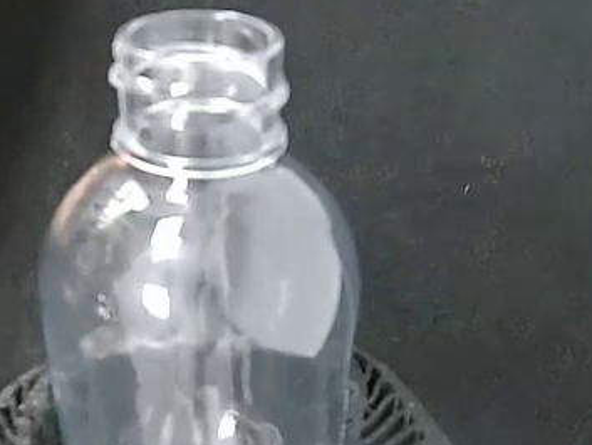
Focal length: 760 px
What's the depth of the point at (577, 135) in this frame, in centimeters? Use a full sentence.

Relative to the camera, the point at (577, 135) sits at a depth of 25.2 centimeters.

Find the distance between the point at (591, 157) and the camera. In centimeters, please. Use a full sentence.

The range from the camera to the point at (591, 157) is 25.1 centimeters.

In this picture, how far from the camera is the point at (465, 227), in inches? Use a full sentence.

The point at (465, 227) has a depth from the camera of 9.4 inches.

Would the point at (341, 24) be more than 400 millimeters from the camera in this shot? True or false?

false

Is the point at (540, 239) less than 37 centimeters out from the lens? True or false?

true

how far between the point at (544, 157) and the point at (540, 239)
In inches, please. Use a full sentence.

The segment joining the point at (544, 157) and the point at (540, 239) has a length of 1.0 inches.

